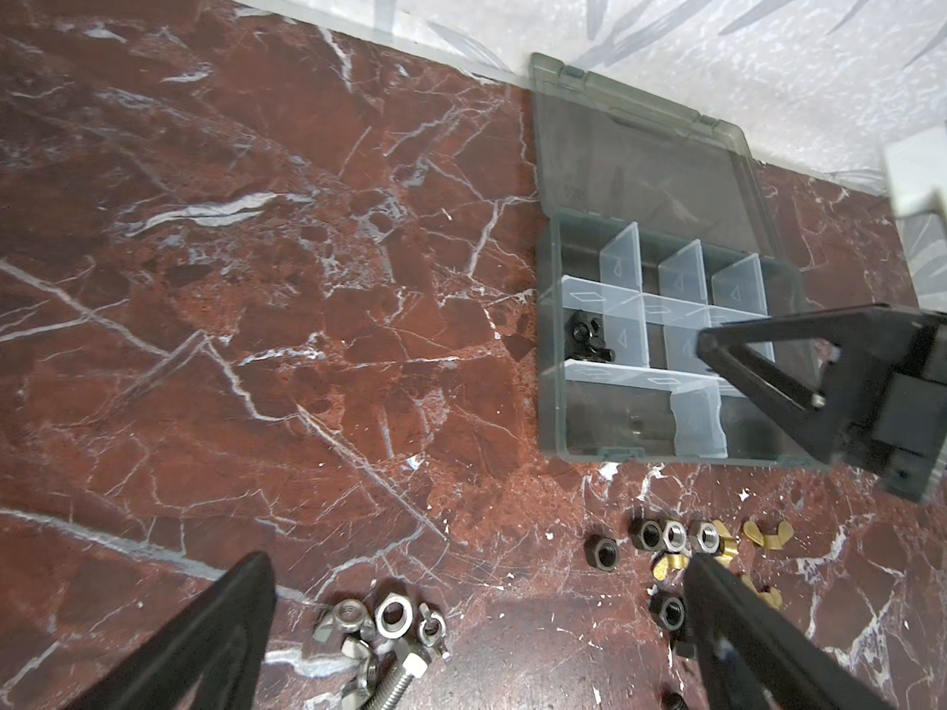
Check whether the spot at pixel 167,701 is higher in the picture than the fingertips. No.
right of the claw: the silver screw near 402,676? No.
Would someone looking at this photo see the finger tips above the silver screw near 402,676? Yes.
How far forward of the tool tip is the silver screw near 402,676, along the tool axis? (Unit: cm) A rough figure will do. 8
